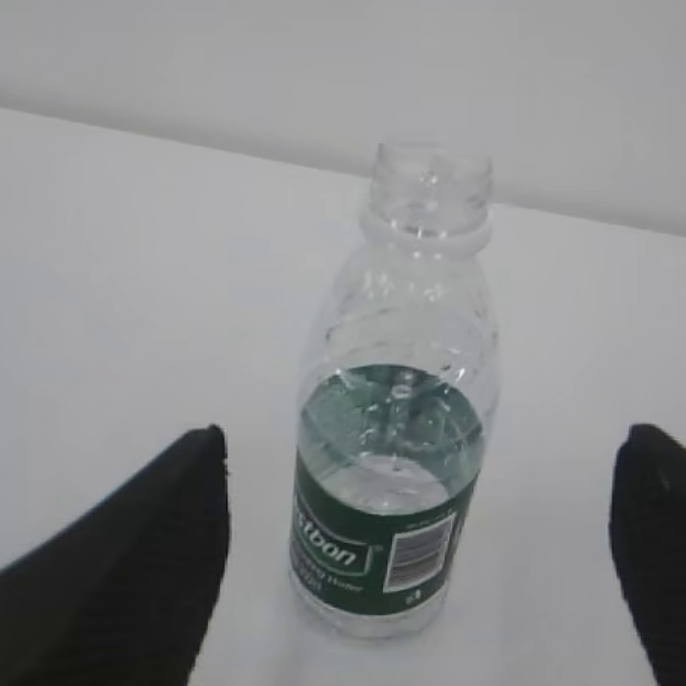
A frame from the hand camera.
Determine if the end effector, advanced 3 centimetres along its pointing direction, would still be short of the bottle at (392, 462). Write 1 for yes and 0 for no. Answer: 1
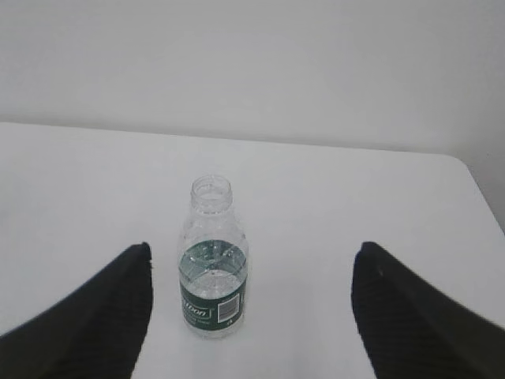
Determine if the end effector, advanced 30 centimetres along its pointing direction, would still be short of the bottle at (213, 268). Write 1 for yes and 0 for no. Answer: 0
